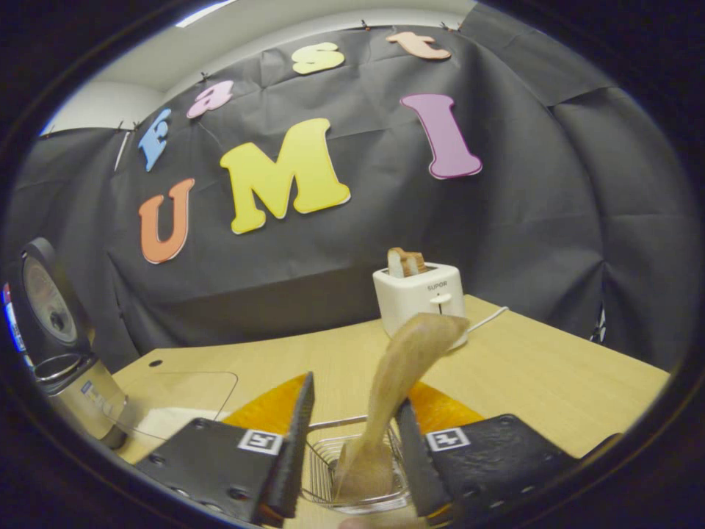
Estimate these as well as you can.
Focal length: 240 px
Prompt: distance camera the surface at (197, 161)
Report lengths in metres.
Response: Around 0.660 metres.

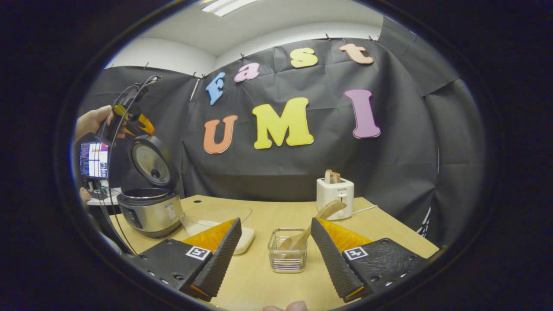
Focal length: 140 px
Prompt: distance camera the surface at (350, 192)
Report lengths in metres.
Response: Around 0.466 metres.

